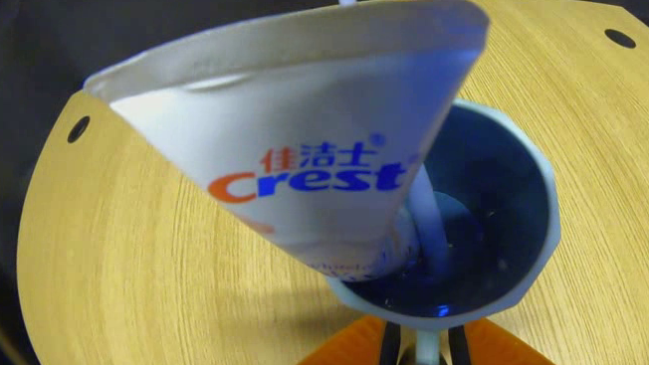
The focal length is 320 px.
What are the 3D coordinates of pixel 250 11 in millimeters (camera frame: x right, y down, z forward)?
(-125, -270, 391)

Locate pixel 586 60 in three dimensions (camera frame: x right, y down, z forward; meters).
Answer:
(0.302, -0.173, 0.258)

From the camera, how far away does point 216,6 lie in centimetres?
36.5

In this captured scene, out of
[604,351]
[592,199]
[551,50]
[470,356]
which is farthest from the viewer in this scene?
[551,50]

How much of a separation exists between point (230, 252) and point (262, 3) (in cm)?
37.0

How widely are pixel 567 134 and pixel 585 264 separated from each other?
13.9 centimetres

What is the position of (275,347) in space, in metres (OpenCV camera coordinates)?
(-0.045, 0.134, 0.203)

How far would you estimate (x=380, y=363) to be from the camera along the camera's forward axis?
0.086 m

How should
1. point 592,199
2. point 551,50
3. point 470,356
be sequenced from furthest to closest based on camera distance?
point 551,50 → point 592,199 → point 470,356

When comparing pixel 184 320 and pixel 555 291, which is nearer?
pixel 555 291

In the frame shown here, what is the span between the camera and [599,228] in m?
0.177

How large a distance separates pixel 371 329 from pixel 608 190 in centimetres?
24.0

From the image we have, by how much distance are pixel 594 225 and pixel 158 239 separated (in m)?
0.384

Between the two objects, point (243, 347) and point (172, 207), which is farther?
point (172, 207)

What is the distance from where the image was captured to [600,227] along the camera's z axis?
0.580 feet

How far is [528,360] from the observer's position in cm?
7.0

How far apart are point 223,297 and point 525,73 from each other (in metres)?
0.376

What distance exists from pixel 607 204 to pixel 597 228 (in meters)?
0.029

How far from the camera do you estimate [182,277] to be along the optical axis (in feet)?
0.824

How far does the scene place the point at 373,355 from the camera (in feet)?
0.301

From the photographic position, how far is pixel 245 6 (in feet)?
1.255

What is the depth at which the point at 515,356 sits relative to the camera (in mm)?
74
